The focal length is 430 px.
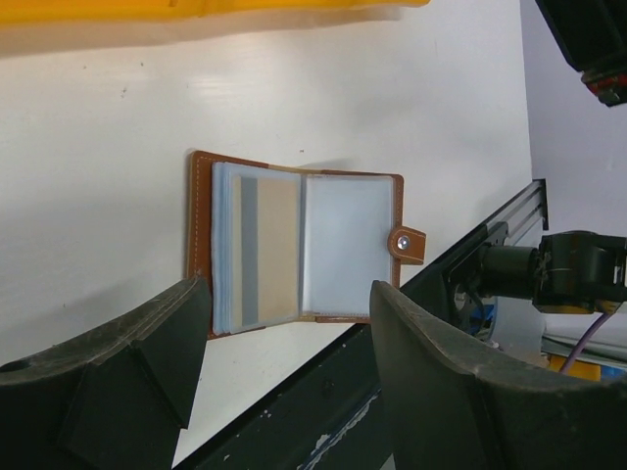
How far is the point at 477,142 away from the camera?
53.0 centimetres

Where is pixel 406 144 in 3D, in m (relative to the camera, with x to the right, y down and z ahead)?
(0.086, -0.084, 0.398)

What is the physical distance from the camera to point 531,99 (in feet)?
2.28

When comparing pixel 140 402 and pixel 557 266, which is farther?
pixel 557 266

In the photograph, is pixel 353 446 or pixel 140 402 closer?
pixel 140 402

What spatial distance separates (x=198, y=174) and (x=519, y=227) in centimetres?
57.5

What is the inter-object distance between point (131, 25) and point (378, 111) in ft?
0.70

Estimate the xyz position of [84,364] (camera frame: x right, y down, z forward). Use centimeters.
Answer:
(-4.0, 2.3, 7.2)

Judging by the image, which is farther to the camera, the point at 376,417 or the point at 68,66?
the point at 376,417

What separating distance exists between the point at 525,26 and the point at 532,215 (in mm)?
295

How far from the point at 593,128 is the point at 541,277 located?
0.34 m

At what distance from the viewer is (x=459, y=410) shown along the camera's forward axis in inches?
2.45

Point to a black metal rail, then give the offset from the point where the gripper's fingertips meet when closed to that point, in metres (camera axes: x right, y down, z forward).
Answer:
(342, 392), offset (0.032, 0.106, 0.185)

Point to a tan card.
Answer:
(277, 250)

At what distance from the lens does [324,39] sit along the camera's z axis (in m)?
0.31

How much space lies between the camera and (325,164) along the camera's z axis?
31.3 centimetres

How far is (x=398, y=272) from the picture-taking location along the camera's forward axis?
0.28 metres

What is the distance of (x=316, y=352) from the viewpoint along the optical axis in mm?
315

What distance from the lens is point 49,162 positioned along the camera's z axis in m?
0.18
